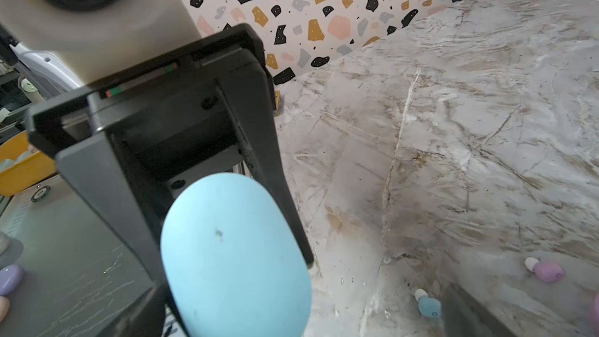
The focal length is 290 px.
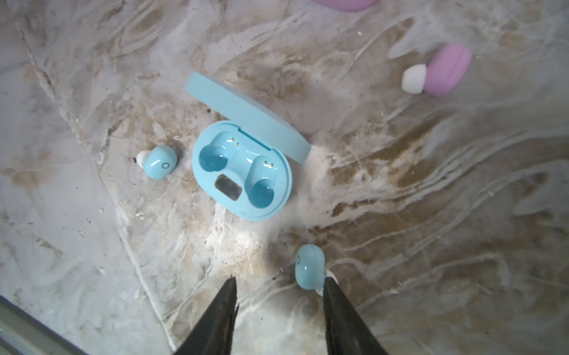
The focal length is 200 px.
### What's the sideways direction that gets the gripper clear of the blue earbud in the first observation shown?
left

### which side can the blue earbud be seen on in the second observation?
left

